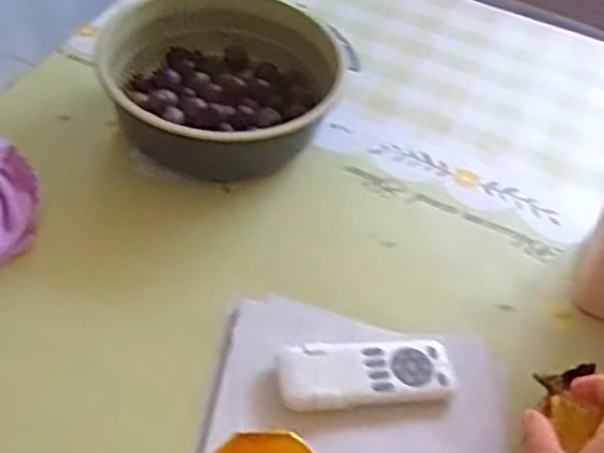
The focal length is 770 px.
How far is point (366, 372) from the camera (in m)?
0.54
